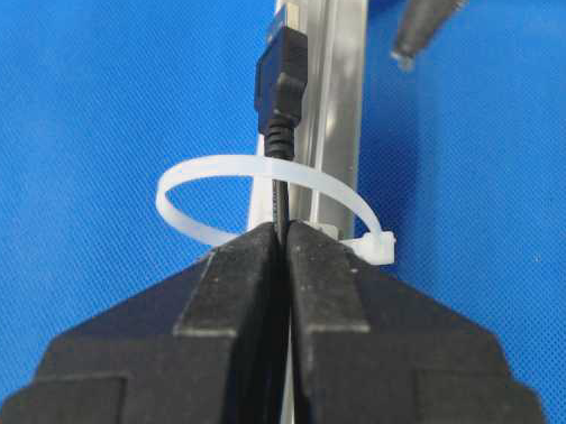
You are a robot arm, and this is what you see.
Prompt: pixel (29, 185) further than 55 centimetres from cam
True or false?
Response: False

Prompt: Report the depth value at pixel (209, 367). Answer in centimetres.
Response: About 7.7 centimetres

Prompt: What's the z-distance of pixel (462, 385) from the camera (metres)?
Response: About 0.075 metres

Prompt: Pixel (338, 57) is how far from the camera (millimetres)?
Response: About 227 millimetres

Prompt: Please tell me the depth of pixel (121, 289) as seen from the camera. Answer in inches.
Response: About 8.4 inches

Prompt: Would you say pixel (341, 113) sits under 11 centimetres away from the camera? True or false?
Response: False

